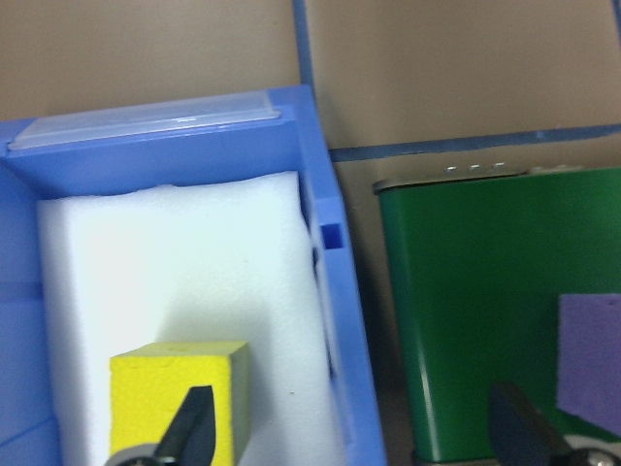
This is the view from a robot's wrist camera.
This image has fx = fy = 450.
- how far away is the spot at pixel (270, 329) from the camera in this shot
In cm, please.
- 27.7 centimetres
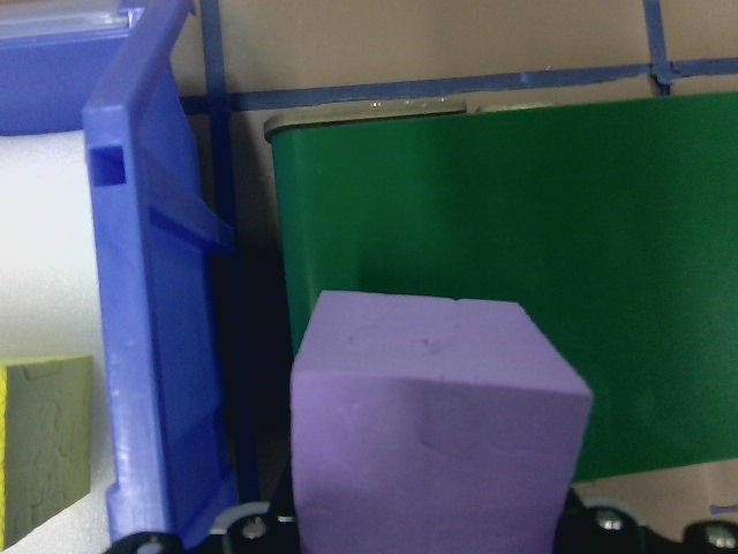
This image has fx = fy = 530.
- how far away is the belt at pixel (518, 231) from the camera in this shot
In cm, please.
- 21.1 centimetres
